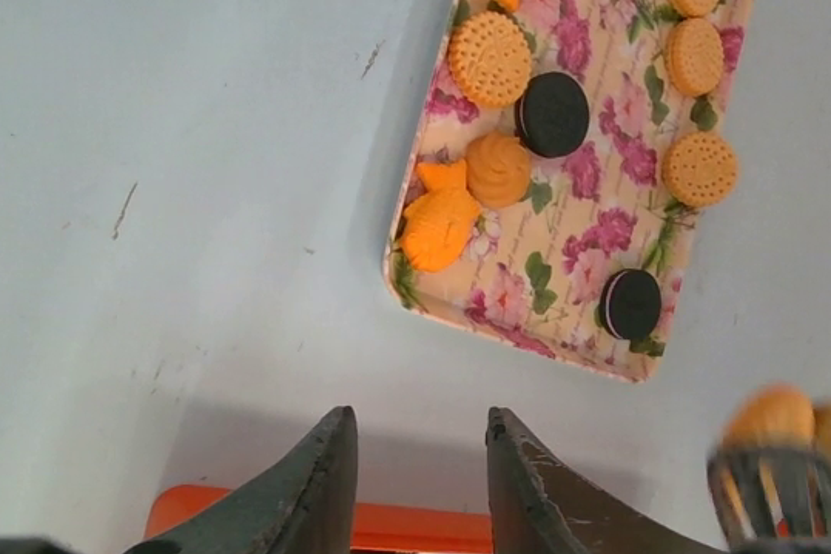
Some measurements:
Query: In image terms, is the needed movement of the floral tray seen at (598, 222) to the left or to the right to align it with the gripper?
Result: left
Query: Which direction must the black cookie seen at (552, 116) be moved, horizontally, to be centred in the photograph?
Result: left
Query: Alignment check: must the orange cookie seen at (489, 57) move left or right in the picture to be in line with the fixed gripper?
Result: left
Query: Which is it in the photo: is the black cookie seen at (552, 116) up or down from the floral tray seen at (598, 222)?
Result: up
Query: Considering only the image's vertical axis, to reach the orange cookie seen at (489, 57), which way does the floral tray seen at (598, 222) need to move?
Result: up
